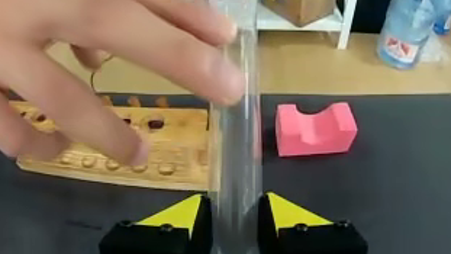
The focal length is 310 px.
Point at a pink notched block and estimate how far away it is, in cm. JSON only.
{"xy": [318, 128], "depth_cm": 31.9}
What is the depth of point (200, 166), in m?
0.291
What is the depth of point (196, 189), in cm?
28.9
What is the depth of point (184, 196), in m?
0.288
